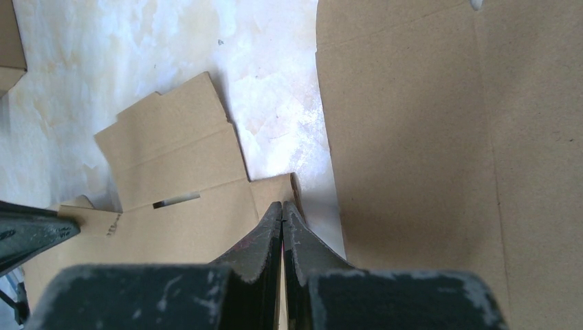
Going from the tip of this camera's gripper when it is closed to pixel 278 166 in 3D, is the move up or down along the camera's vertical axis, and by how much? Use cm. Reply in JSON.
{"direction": "up", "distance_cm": 2.1}

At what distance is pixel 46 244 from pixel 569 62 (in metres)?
0.303

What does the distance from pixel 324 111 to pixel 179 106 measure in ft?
0.320

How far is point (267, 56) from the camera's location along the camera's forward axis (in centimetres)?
15.0

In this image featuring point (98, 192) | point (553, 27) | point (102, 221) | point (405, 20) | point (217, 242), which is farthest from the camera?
point (98, 192)

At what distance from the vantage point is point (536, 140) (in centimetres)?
9.6

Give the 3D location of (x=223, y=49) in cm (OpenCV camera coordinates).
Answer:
(-3.8, -6.6, 16.6)

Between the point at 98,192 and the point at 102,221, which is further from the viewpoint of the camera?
the point at 98,192

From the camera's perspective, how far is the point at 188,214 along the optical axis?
0.655 feet

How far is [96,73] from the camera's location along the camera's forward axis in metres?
0.247

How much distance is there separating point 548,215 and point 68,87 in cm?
36.1

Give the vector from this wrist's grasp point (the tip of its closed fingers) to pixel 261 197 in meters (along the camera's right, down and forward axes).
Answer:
(-0.013, -0.004, 0.016)

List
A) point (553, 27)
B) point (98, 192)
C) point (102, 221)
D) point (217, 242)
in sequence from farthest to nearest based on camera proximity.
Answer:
point (98, 192) > point (102, 221) > point (217, 242) > point (553, 27)

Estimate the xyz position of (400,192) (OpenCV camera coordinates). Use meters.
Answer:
(0.045, 0.011, 0.123)

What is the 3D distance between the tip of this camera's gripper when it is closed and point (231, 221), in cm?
4.7

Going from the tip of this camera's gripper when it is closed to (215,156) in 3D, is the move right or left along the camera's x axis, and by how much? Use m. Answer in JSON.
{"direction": "left", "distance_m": 0.042}

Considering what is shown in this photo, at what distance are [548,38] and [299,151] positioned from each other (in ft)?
0.328

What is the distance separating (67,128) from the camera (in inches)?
11.57

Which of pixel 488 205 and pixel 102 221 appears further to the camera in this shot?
pixel 102 221

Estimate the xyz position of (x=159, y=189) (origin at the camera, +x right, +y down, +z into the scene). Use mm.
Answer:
(-95, 16, 211)

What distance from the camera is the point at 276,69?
14.8 cm

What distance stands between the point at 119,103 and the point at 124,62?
32 mm

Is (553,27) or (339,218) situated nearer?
(553,27)

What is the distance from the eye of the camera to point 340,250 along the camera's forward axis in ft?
0.470

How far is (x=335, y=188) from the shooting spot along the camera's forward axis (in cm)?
14.0

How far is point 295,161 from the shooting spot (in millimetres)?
150
